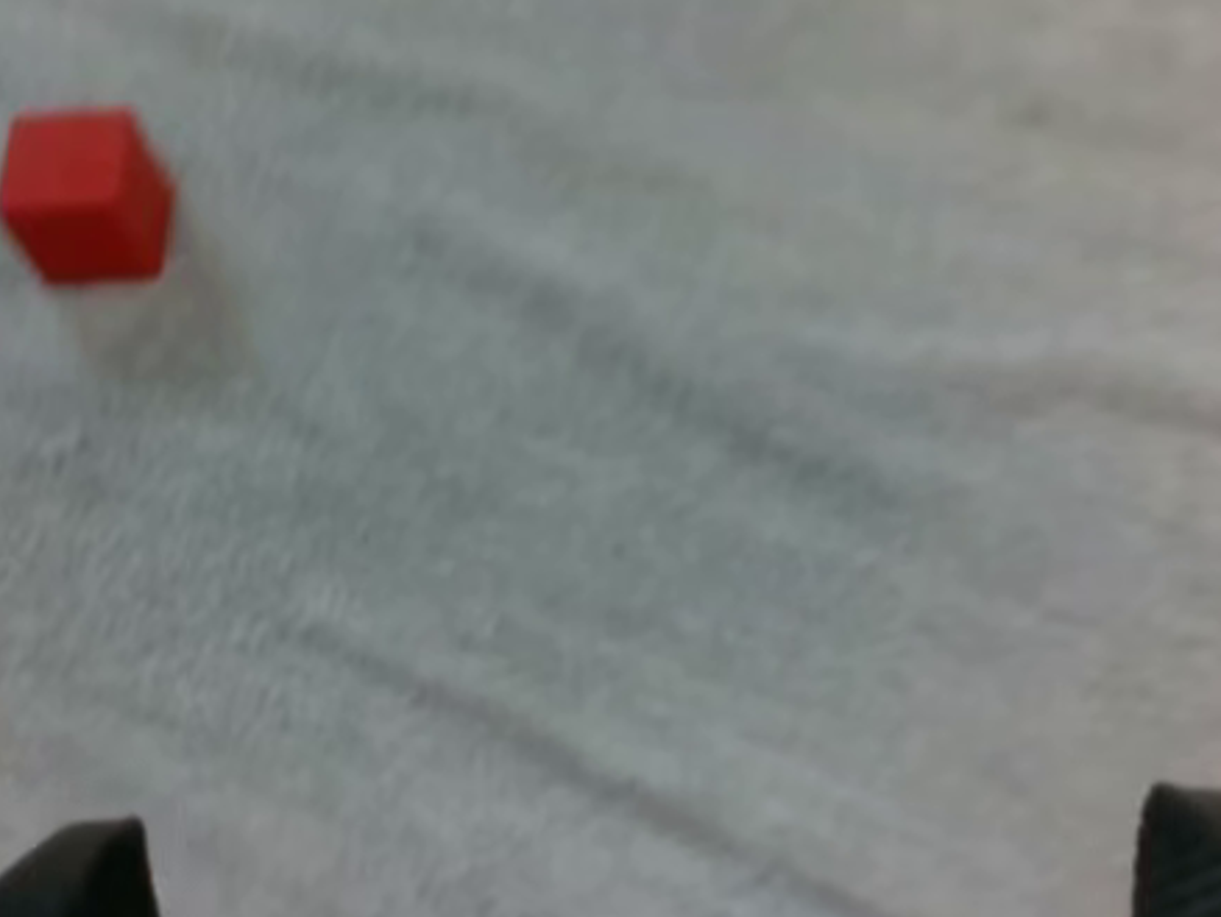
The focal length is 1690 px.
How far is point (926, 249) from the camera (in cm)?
52.0
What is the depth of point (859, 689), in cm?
45.7
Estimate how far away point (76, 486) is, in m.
0.521
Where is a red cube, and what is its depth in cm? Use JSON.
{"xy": [85, 199], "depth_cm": 52.6}
